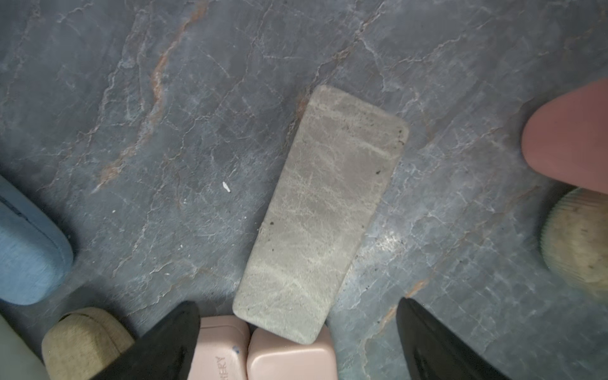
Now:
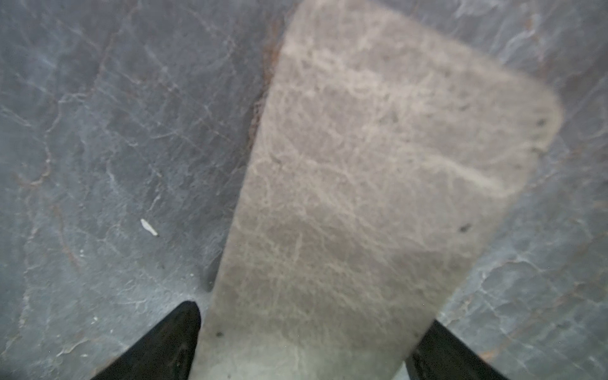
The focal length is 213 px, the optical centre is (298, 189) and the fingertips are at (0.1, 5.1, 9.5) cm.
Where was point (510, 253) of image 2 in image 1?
[424, 211]
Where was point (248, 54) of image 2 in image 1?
[289, 102]
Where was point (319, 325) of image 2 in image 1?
[318, 219]
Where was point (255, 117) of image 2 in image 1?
[289, 131]
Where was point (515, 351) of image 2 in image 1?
[438, 280]
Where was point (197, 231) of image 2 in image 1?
[252, 190]
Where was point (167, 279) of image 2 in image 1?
[230, 220]
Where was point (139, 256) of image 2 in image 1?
[217, 204]
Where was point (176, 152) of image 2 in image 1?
[248, 146]
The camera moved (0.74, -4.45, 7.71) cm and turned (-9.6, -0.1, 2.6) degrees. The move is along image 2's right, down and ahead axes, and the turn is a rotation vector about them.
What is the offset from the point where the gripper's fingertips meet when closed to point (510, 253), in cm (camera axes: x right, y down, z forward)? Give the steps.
In image 1: (424, 211)
Lens distortion: small
Without the rotation = (424, 211) rotated by (9.6, 0.1, -2.6) degrees = (424, 169)
Disparity in x = 424 - 510 = -86 px
Pixels from centre = 424 - 298 = 126 px
Depth = (focal length × move right - pixels from centre × move ahead) / disparity = (213 × 0.74 - 126 × 7.71) / (-86) = (157.62 - 971.46) / (-86) = -813.84 / (-86) = 9.5 cm
Right of the camera ≈ 9.6 cm
Down from the camera ≈ 2.6 cm
From the fingertips = (right, down, depth) - fingertips = (9.6, 2.6, 9.5) - (0.1, 5.1, 9.5) = (9.5, -2.5, 0.0) cm
Would the fingertips close on that exact spot? no
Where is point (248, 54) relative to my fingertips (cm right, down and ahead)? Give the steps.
In image 1: (289, 102)
Lens distortion: small
Without the rotation = (289, 102) rotated by (9.6, 0.1, -2.6) degrees = (283, 57)
Disparity in x = 283 - 248 = 35 px
Pixels from centre = 283 - 298 = -15 px
Depth = (focal length × move right - pixels from centre × move ahead) / disparity = (213 × 0.74 - (-15) × 7.71) / 35 = (157.62 - (-115.65)) / 35 = 273.27 / 35 = 7.8 cm
Right of the camera ≈ -1.8 cm
Down from the camera ≈ -4.6 cm
From the fingertips = (right, down, depth) - fingertips = (-1.8, -4.6, 7.8) - (0.1, 5.1, 9.5) = (-1.9, -9.7, -1.7) cm
Would the fingertips close on that exact spot? no
